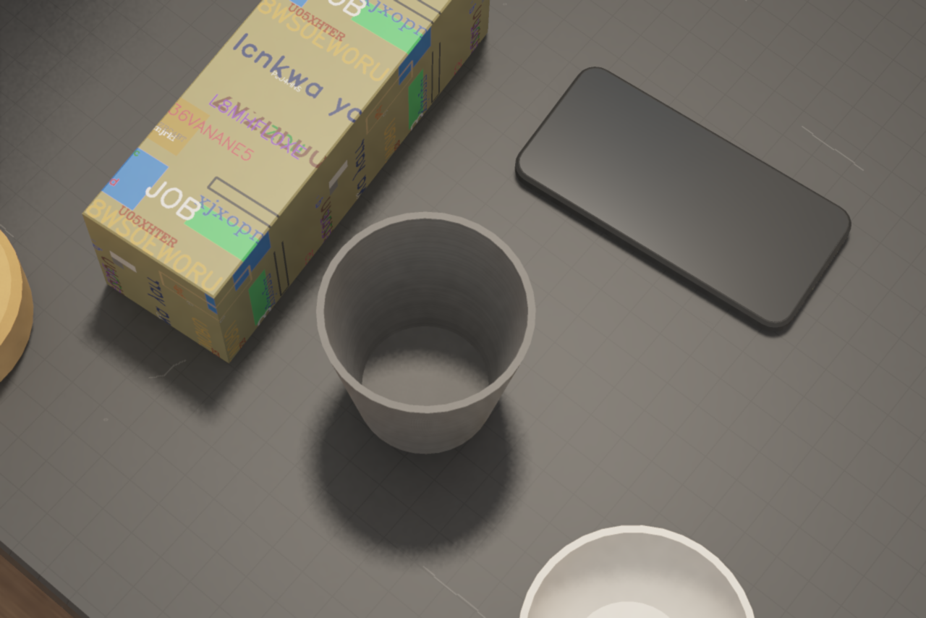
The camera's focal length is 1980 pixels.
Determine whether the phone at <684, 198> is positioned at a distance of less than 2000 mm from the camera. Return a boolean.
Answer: true
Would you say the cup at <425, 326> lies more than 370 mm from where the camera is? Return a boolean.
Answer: true
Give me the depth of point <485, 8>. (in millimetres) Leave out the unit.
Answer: 916
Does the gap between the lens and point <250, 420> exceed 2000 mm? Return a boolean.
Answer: false
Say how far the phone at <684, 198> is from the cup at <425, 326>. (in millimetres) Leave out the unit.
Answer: 133
